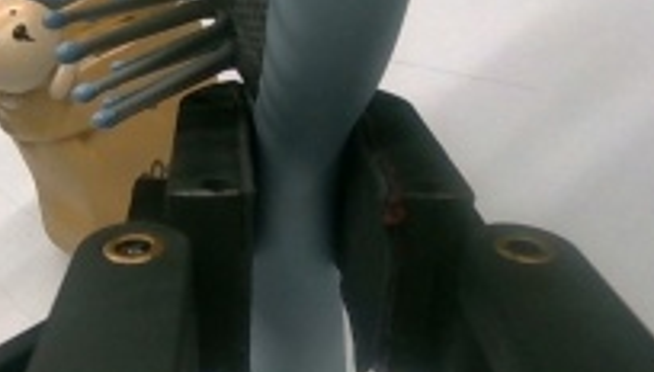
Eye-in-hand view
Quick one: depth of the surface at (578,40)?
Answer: Around 0.284 m.
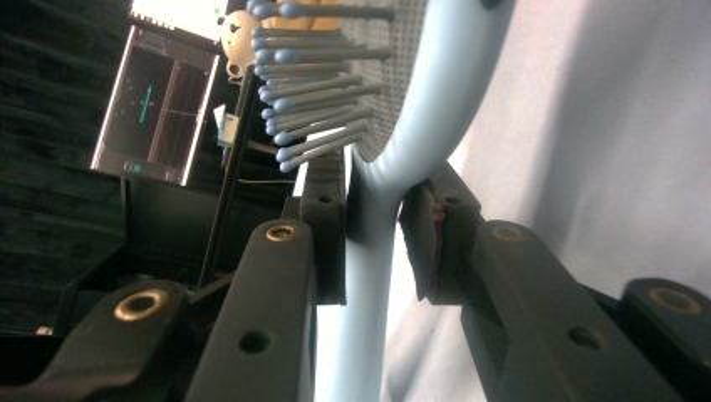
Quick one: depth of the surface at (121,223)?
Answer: Around 1.837 m.
